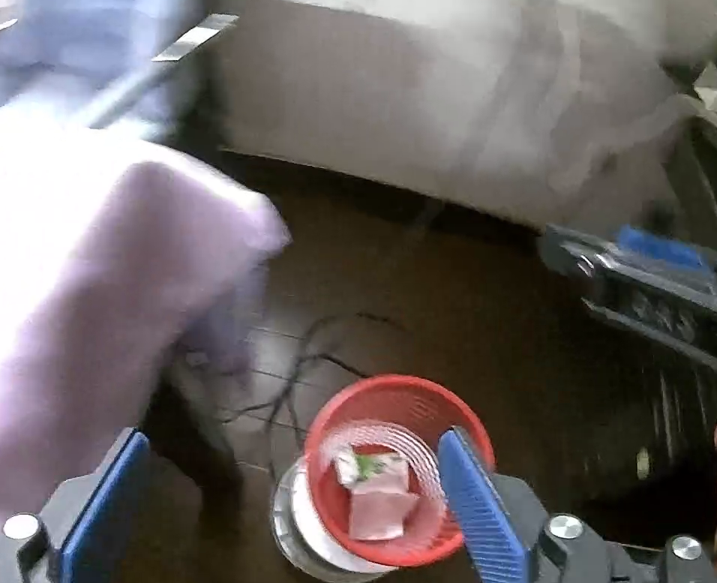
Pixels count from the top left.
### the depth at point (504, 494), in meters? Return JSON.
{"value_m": 0.086}

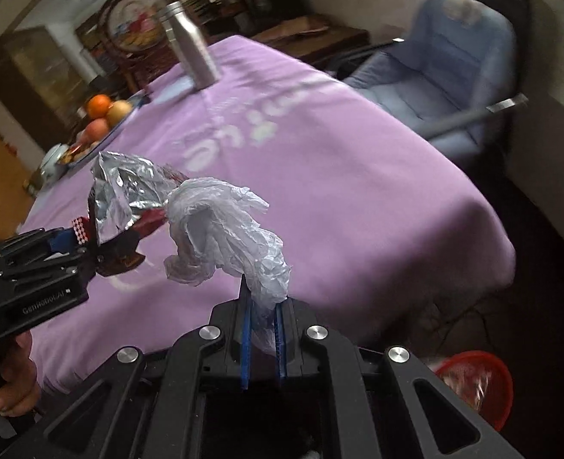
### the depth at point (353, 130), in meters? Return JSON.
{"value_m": 0.244}

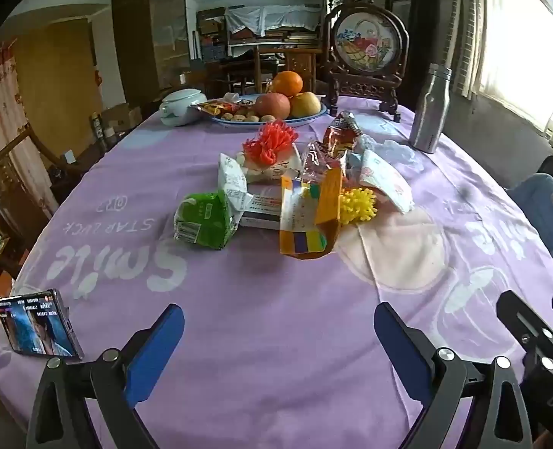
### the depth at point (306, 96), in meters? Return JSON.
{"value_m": 0.504}

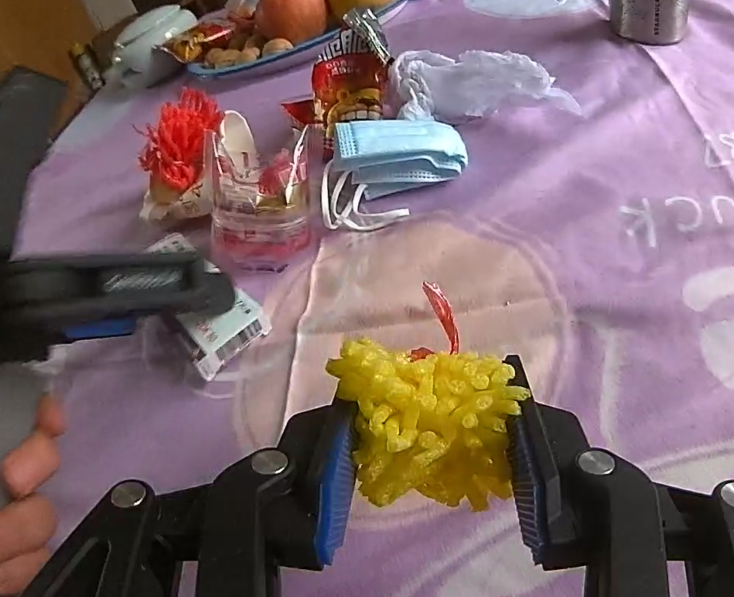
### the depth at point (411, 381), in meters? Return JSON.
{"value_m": 0.110}

